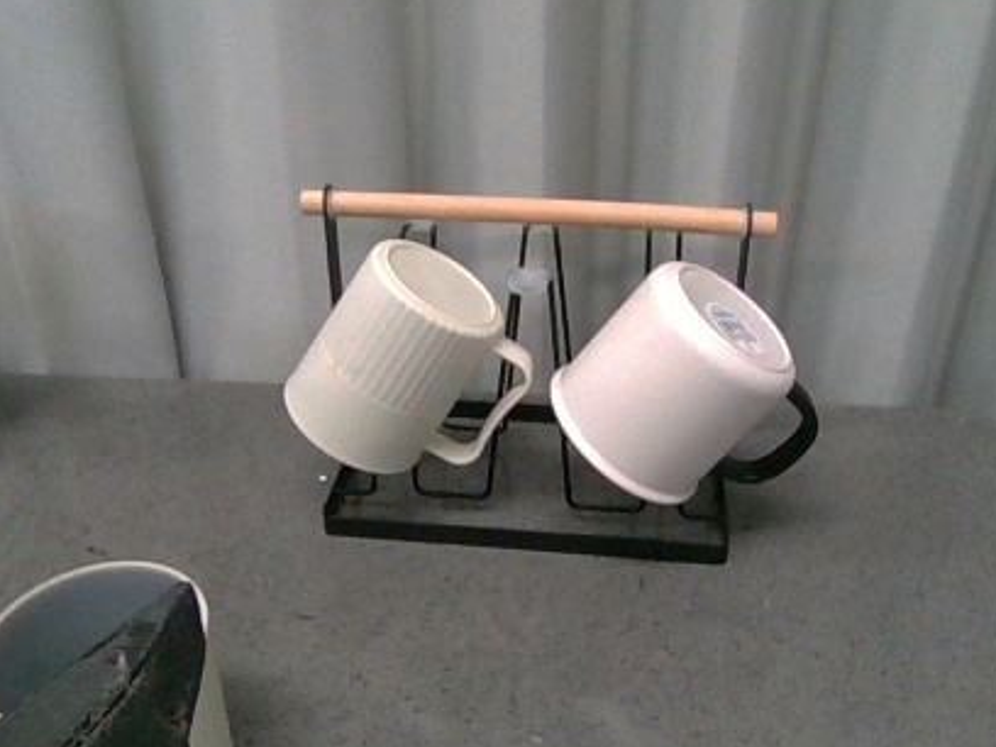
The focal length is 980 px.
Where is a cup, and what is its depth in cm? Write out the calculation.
Position in the image: (413, 328)
Opposite edges: (351, 467), (476, 280)
Apparent size = sqrt((476 - 351)**2 + (467 - 280)**2) = 225 px
True size ~ 11.5 cm
Depth = focal length * true size / apparent size = 980 * 11.5 / 225 = 50.1 cm
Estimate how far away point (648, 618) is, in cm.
49.4
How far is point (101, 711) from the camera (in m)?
0.08
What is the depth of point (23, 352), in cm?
70.5
